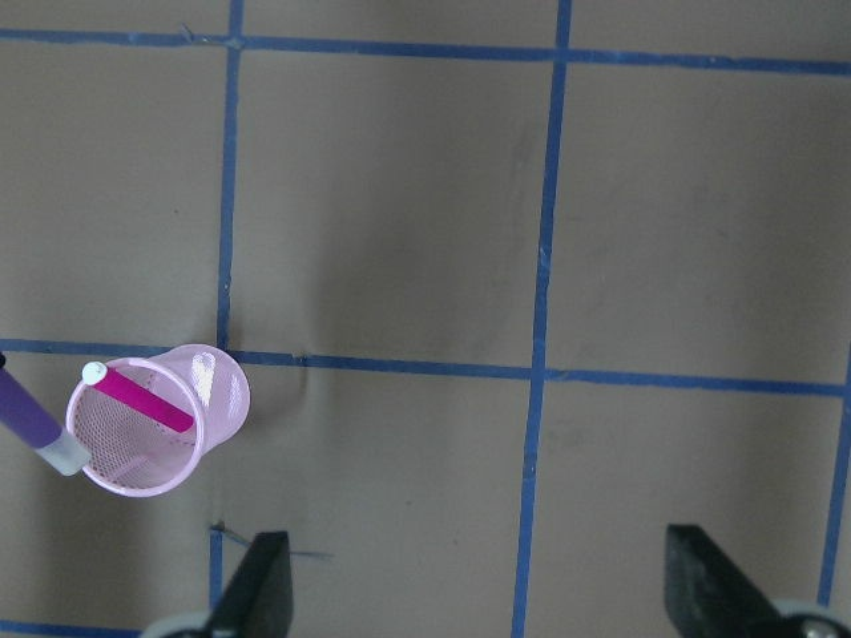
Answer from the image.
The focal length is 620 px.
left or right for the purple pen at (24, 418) left
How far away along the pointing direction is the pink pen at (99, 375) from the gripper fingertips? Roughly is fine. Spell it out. twenty-one centimetres
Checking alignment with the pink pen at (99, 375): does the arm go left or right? left
